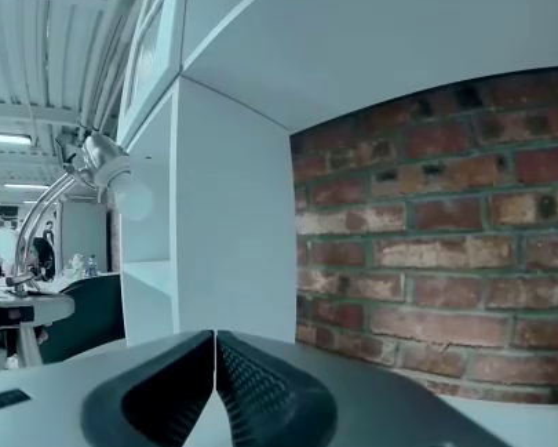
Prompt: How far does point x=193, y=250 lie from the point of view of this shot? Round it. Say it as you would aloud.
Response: Twenty centimetres

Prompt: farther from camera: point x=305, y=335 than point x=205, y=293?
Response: Yes

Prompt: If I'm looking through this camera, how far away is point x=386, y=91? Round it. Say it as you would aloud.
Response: Twenty-seven centimetres

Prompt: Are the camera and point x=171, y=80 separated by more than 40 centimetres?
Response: No

